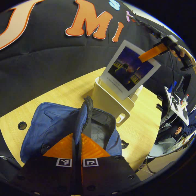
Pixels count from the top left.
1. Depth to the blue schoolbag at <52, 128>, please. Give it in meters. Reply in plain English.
Somewhere near 0.258 metres.
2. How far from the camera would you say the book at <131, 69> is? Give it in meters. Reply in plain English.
The depth is 0.258 metres.
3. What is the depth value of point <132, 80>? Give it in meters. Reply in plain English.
About 0.274 metres from the camera.
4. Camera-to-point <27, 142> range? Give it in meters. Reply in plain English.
The camera is 0.178 metres from point <27, 142>.
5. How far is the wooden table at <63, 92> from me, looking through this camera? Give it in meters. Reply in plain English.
Depth: 0.549 metres.
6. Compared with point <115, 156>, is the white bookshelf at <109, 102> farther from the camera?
yes
